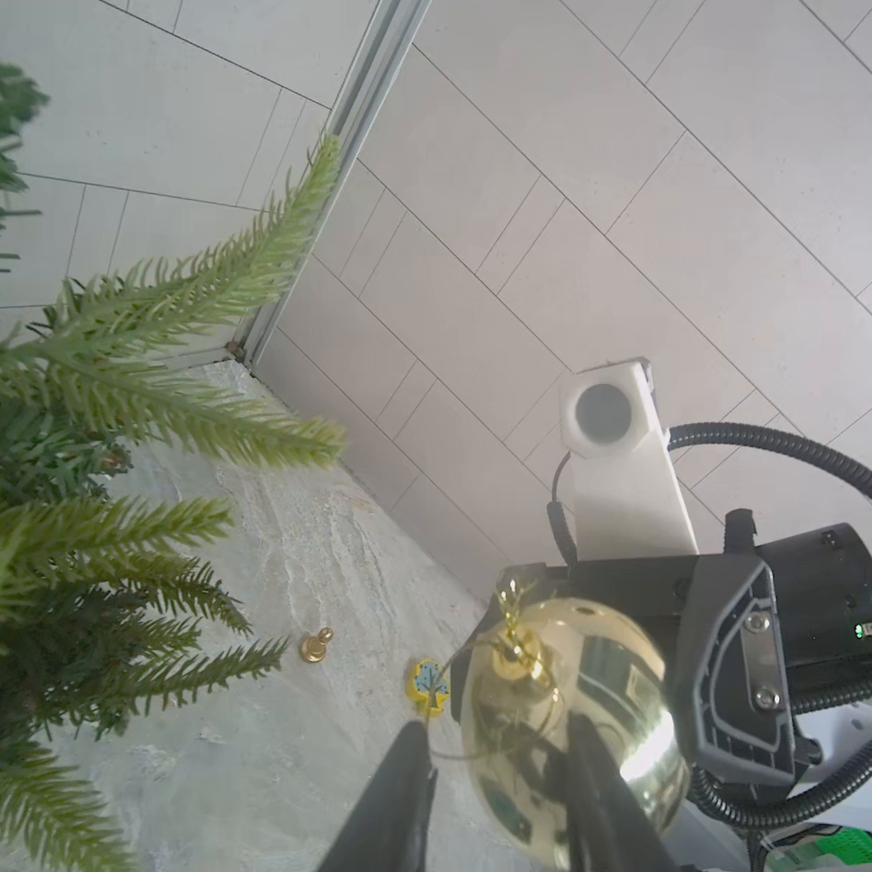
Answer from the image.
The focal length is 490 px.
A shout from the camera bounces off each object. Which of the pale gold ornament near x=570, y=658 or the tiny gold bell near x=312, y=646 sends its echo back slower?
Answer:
the tiny gold bell
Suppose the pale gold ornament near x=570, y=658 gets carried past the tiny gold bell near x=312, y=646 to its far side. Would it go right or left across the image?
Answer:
left
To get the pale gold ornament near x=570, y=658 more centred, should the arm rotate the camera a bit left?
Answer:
no
